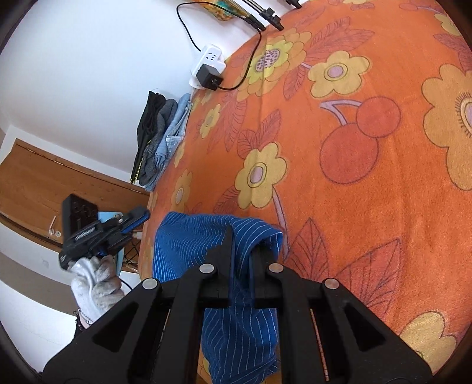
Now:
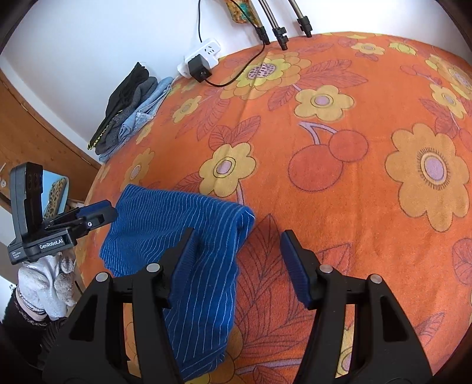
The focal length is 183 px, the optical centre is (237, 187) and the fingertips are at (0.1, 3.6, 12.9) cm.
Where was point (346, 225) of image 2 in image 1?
[393, 216]
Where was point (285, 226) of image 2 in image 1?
[327, 229]
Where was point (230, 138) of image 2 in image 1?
[256, 142]
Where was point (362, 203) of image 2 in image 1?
[407, 185]
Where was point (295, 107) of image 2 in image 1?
[311, 88]
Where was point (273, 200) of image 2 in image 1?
[311, 201]
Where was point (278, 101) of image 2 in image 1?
[292, 87]
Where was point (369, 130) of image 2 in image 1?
[395, 90]
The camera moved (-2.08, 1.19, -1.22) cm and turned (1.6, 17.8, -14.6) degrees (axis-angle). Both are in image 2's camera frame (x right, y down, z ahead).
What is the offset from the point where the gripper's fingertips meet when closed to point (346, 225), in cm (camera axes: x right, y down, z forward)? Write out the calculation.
Match in image 1: (393, 216)
Lens distortion: too large to triangulate
Estimated depth ≈ 10.9 cm
Right of the camera ≈ 7.6 cm
Down from the camera ≈ 2.6 cm
From the fingertips = (right, down, depth) − fingertips = (7.6, 2.6, 10.9) − (0.1, 3.6, 12.9) = (7.5, -1.0, -2.0) cm
Would the fingertips close on that exact spot? no
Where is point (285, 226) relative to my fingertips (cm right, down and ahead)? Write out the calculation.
Match in image 1: (327, 229)
Lens distortion: too large to triangulate
Estimated depth ≈ 13.1 cm
Right of the camera ≈ 3.6 cm
Down from the camera ≈ 2.9 cm
From the fingertips = (right, down, depth) − fingertips = (3.6, 2.9, 13.1) − (0.1, 3.6, 12.9) = (3.5, -0.7, 0.2) cm
Would the fingertips close on that exact spot? maybe
